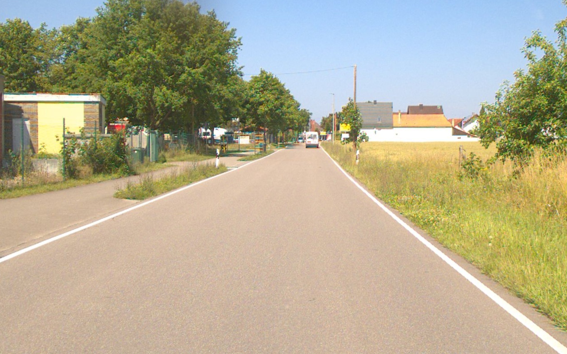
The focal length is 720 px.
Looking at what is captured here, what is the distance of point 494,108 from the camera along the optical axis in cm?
1945

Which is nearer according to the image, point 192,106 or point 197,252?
point 197,252

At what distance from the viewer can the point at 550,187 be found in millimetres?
14093

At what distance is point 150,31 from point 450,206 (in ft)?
149

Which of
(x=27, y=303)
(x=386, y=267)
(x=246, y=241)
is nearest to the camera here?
(x=27, y=303)

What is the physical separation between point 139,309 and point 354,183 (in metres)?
20.3

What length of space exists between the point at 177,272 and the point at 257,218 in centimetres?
586

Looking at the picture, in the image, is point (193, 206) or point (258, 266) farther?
point (193, 206)

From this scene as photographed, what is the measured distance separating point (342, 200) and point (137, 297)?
12.0 meters

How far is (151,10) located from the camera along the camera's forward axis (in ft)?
196

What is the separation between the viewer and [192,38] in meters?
57.6

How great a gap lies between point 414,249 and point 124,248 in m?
4.16

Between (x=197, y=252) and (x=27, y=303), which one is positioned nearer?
(x=27, y=303)

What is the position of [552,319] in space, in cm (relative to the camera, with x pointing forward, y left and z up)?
(638, -239, -121)

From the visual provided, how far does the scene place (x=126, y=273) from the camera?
27.7 ft

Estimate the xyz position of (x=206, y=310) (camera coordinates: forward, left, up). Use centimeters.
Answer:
(668, 70, -116)

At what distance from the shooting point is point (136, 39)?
58953 mm

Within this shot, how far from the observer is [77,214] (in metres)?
15.1

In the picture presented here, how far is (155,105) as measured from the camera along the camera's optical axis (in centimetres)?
6020

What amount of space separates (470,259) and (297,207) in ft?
25.4

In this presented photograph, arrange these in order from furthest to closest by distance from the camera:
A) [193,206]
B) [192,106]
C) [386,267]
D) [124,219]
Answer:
[192,106] → [193,206] → [124,219] → [386,267]

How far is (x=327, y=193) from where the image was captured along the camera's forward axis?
2143cm

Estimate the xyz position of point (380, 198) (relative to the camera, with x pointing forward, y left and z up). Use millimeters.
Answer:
(19482, -2627, -563)
